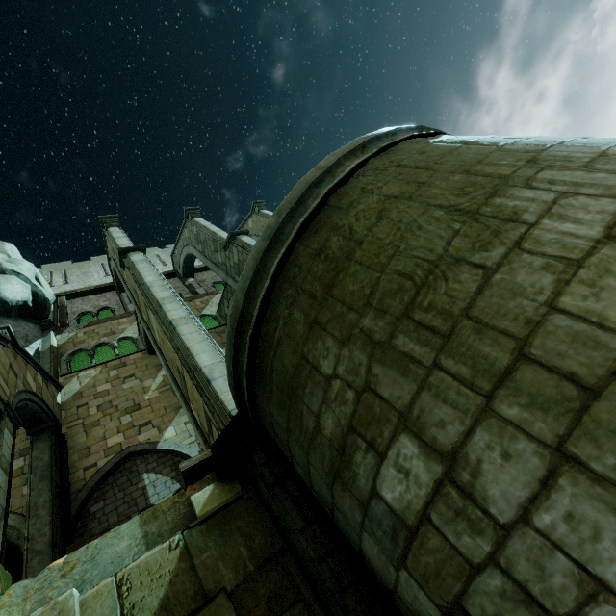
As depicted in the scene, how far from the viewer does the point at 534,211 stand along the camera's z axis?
213 cm

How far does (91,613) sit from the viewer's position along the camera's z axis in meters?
3.03

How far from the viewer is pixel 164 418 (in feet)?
38.1

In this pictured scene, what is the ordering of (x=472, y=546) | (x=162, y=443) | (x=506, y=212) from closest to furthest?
1. (x=472, y=546)
2. (x=506, y=212)
3. (x=162, y=443)

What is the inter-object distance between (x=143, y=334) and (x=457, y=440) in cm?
1449

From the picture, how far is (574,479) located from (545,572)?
50cm

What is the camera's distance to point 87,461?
395 inches

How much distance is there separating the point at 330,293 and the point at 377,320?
1.91ft

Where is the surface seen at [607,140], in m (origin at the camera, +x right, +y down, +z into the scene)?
(2.62, -1.47, 2.69)

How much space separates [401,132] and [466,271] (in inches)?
105

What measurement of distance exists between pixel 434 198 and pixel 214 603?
4429 mm

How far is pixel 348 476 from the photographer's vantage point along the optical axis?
8.60 feet

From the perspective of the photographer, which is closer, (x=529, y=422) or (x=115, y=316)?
(x=529, y=422)

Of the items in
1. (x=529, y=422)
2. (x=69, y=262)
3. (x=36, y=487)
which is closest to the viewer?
(x=529, y=422)

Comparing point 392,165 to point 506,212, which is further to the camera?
point 392,165

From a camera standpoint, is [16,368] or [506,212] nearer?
[506,212]

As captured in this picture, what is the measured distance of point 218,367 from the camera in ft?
19.3

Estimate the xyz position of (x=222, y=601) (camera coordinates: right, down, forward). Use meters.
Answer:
(-0.86, 2.96, 3.11)

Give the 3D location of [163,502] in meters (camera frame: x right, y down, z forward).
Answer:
(-1.93, 2.60, 4.11)

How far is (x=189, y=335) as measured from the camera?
6.77m

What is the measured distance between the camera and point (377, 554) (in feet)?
8.39

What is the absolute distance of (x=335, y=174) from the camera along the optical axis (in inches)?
139

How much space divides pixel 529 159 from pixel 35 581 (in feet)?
21.2
